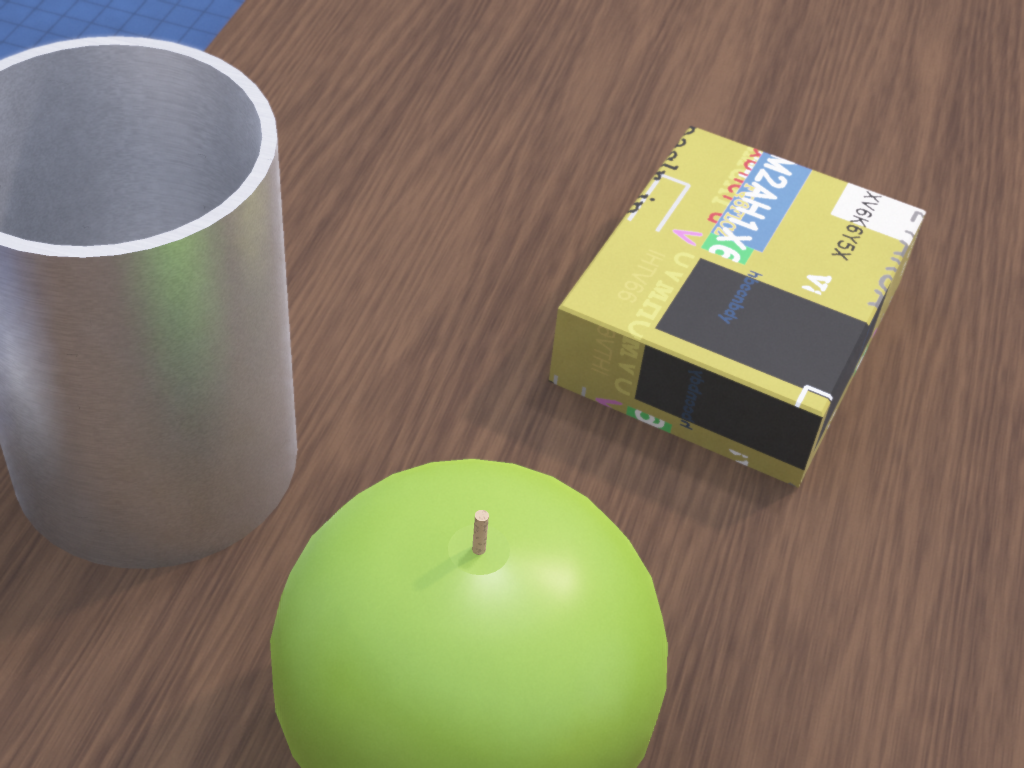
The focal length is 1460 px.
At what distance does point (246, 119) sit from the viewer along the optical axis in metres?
0.31

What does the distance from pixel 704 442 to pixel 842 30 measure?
0.21 metres

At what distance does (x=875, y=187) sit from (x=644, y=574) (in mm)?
217

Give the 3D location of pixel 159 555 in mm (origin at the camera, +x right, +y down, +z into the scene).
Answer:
(-82, 40, 340)

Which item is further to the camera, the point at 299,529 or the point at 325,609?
the point at 299,529

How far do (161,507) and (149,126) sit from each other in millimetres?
86

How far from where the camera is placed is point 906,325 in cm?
41.6

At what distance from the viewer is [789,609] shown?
0.35m

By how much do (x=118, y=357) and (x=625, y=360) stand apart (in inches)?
5.30

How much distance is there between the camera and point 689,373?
364 millimetres

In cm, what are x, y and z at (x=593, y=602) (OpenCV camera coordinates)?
(1.5, 4.0, 26.5)

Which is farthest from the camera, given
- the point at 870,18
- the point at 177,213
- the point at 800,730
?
the point at 870,18

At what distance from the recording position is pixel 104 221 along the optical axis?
1.143 feet

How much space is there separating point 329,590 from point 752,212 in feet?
0.61

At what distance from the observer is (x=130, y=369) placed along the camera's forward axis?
293 mm

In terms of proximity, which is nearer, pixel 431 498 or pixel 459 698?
pixel 459 698

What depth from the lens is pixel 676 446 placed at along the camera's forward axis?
38.0 centimetres

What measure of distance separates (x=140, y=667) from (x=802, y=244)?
0.660 feet

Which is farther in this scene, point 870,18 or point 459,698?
point 870,18

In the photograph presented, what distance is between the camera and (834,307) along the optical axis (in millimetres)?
377

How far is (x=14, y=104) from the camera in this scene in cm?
31.3

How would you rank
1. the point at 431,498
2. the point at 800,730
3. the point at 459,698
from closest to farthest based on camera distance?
the point at 459,698 < the point at 431,498 < the point at 800,730

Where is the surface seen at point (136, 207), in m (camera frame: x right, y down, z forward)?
(-0.089, -0.042, 0.348)
